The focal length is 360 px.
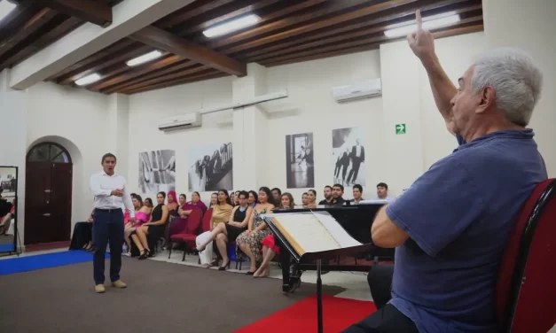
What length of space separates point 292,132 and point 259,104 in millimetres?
871

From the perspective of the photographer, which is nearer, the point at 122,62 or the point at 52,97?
the point at 122,62

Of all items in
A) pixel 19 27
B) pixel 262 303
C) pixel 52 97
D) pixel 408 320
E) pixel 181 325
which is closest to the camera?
pixel 408 320

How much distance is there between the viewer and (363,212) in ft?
11.3

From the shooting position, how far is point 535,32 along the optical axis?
2.03m

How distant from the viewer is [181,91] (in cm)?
843

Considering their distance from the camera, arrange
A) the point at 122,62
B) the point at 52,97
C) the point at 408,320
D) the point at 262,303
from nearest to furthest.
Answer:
the point at 408,320 → the point at 262,303 → the point at 122,62 → the point at 52,97

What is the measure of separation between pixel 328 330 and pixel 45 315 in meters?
2.59

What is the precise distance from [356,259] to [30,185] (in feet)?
24.7

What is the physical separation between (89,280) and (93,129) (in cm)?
520

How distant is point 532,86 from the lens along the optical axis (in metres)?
0.99

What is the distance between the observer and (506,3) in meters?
2.10

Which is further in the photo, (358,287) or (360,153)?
(360,153)

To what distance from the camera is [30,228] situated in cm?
787

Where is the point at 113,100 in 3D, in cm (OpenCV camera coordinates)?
(-419, -168, 909)

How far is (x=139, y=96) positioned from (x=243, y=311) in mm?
7329

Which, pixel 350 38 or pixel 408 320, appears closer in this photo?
pixel 408 320

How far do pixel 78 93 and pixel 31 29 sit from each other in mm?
3319

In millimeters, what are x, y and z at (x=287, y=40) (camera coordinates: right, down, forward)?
(163, -2106, 5961)

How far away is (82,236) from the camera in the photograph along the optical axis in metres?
7.63

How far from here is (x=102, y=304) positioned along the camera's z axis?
3.63 m

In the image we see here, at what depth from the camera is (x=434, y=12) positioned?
493 cm

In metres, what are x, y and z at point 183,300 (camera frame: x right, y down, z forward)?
(-0.99, 1.40, 3.72)
